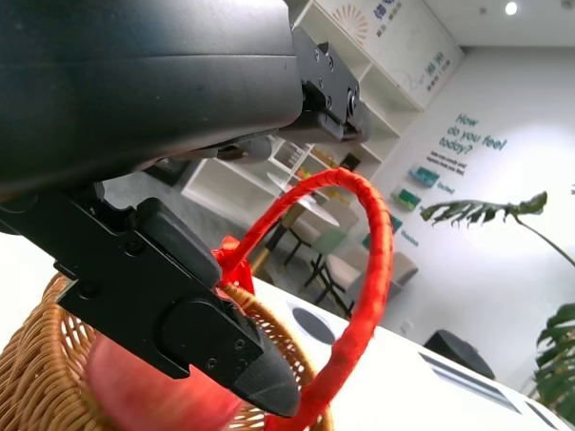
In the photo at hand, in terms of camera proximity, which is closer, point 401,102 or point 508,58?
point 508,58

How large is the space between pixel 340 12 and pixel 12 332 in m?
3.801

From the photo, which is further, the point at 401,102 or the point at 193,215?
the point at 401,102

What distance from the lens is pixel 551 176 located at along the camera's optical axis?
256.7cm

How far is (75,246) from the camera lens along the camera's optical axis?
81 millimetres

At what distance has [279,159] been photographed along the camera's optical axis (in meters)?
4.078

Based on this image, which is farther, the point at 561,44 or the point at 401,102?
the point at 401,102

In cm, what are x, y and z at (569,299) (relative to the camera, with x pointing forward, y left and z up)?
(215.1, -166.6, -49.5)

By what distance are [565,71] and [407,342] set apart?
307.8cm

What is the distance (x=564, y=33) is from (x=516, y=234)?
5.352 feet

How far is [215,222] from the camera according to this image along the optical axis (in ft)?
11.791

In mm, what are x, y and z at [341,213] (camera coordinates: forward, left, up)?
(3635, -520, 19)

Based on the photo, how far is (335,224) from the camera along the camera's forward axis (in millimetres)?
3195

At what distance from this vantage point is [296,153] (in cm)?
408.9

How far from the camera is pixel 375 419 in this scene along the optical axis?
0.457m

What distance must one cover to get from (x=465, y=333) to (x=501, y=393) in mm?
1803

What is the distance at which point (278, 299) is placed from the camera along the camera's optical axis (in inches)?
24.50
